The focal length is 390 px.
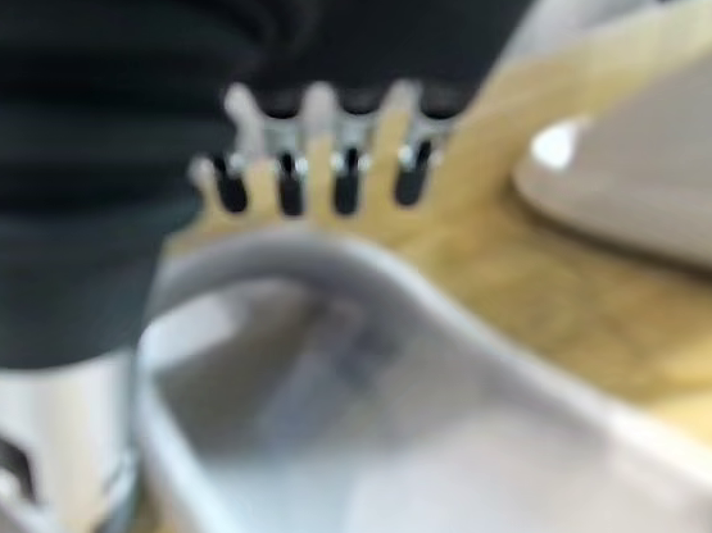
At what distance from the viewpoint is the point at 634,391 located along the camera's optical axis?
122 millimetres

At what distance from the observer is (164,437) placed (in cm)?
11.6

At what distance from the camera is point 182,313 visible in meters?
0.143

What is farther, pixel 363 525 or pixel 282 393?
pixel 282 393

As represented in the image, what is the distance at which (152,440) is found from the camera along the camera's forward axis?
11.5 centimetres

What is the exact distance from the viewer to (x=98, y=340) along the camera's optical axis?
0.070 metres

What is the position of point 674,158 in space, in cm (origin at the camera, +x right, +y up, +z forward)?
(12.6, 4.3, 16.2)

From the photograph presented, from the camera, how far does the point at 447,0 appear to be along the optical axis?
0.206ft

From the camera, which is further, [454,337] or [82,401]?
[454,337]

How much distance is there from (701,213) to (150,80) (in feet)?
0.599

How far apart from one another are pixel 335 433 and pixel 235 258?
7.2cm

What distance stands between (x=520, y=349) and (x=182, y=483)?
4.54 inches

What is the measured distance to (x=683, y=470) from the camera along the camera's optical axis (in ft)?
0.334

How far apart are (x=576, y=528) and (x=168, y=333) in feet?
0.443

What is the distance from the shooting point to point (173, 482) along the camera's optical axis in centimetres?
11.1

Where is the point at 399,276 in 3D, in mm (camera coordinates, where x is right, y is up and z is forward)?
(16, -3, 148)

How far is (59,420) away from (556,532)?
0.116m

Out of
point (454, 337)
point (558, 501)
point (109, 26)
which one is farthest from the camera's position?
point (454, 337)

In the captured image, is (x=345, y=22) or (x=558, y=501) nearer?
(x=345, y=22)

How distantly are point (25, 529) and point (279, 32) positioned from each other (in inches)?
5.08

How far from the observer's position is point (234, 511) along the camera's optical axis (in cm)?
10.6

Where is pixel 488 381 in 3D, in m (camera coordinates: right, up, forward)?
(0.040, -0.035, 0.124)

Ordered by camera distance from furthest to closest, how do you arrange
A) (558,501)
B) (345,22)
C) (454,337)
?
(454,337), (558,501), (345,22)
